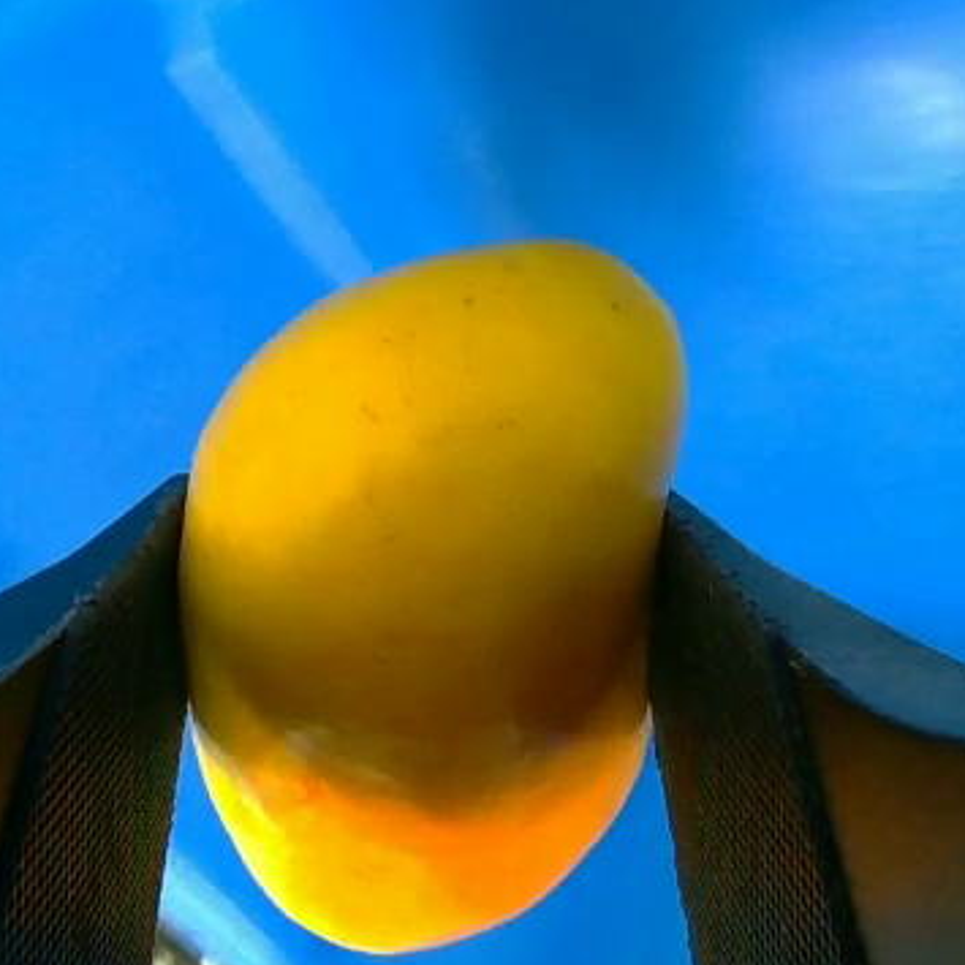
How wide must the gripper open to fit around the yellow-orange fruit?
Approximately 5.3 cm.
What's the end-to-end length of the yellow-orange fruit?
Approximately 8.4 cm.
